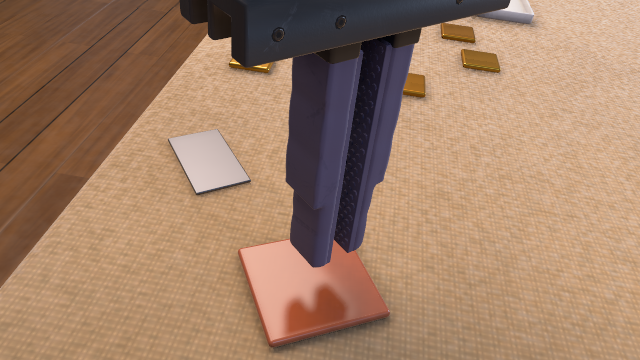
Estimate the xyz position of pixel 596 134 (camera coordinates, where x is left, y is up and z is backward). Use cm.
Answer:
(-24.9, 4.1, -46.6)

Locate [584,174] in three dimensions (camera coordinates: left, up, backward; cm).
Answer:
(-21.2, 0.4, -41.5)

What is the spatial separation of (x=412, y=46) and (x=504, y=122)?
283 mm

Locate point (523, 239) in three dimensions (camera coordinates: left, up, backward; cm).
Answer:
(-13.7, -4.0, -34.8)

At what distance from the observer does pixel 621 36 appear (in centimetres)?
66.6

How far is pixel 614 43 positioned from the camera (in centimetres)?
64.4

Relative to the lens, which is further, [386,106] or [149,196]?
[149,196]

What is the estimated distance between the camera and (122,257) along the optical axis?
0.303 m

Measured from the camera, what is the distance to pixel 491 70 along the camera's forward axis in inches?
21.37

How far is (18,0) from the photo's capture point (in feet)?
7.650

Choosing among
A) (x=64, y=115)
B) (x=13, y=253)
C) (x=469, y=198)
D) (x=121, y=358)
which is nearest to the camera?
(x=121, y=358)

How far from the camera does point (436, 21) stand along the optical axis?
197mm

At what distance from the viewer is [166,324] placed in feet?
0.887

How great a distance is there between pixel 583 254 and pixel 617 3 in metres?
0.597

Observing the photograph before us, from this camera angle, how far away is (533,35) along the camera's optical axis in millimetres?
639

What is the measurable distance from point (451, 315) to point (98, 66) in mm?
1938

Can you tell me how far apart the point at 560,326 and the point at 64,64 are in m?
2.021

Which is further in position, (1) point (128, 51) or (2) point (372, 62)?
(1) point (128, 51)

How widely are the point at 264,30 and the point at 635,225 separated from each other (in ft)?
1.099

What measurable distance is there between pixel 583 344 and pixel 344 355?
134mm

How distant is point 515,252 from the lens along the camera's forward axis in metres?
0.337

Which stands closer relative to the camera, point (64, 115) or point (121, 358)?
point (121, 358)

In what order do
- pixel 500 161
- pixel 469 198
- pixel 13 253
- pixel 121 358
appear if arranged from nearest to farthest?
pixel 121 358
pixel 469 198
pixel 500 161
pixel 13 253
